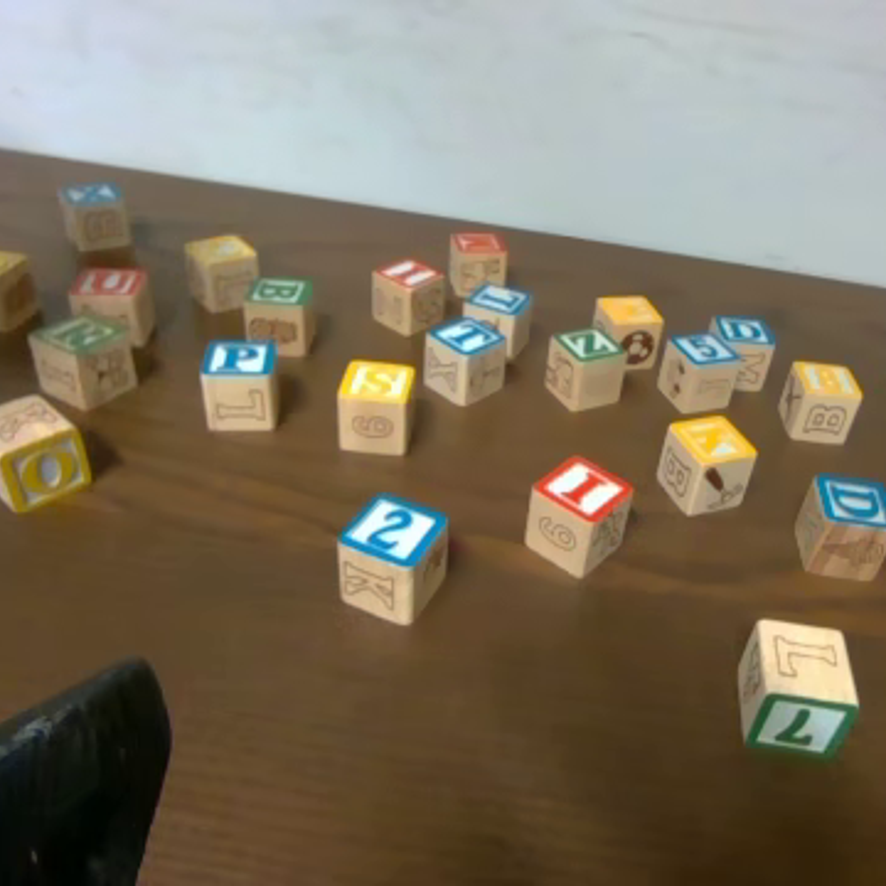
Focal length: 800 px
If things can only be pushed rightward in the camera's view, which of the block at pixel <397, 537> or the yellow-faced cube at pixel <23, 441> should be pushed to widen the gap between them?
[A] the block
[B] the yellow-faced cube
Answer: [A] the block
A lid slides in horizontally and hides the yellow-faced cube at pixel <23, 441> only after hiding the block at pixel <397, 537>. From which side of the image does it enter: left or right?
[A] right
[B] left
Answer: [A] right
